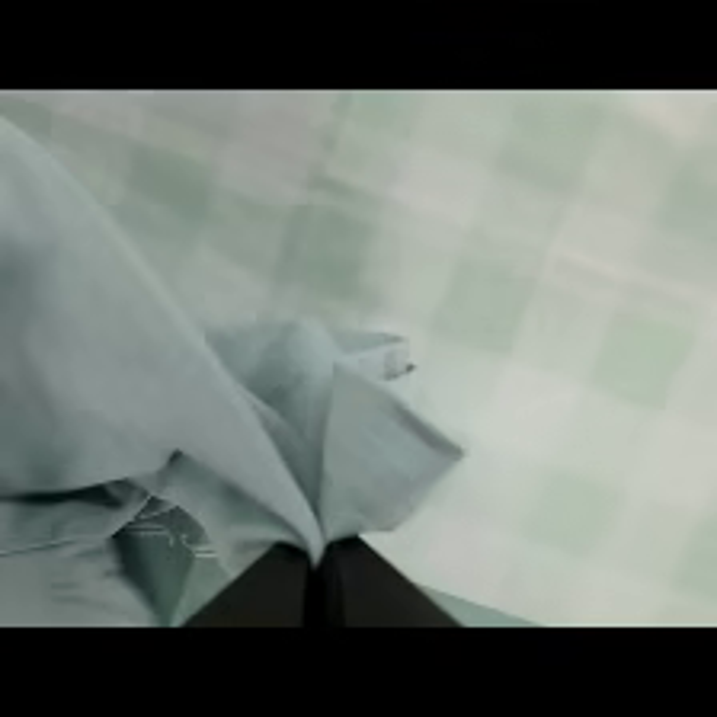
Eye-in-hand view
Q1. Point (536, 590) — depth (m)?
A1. I'd estimate 0.369 m.

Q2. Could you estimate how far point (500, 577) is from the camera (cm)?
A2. Around 36.9 cm.

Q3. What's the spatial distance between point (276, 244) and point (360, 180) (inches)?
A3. It's about 1.9 in.

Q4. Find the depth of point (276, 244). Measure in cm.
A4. Point (276, 244) sits about 34.7 cm away.

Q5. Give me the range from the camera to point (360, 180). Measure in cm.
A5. 34.0 cm.

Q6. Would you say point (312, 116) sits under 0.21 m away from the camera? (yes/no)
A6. no

